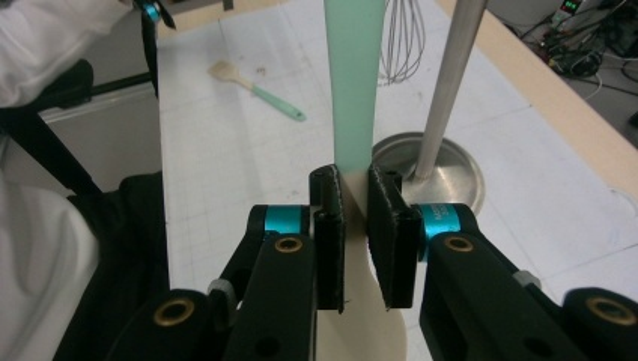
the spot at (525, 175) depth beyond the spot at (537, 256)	51 millimeters
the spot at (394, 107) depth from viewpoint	461 millimeters
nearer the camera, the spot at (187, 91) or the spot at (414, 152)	the spot at (414, 152)
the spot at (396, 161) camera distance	406 millimeters
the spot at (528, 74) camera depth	486 millimeters
